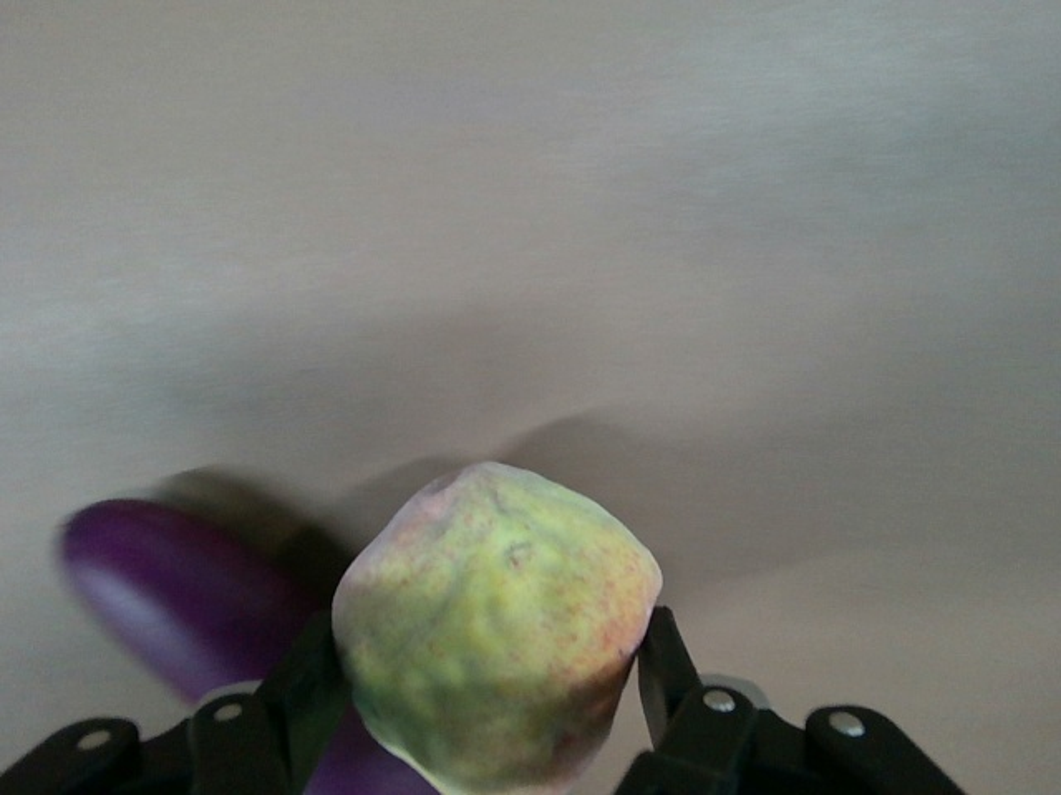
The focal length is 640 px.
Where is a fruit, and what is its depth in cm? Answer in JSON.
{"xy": [491, 613], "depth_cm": 12.6}
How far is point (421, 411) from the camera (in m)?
0.182
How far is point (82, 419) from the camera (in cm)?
18.1
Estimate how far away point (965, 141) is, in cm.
16.6
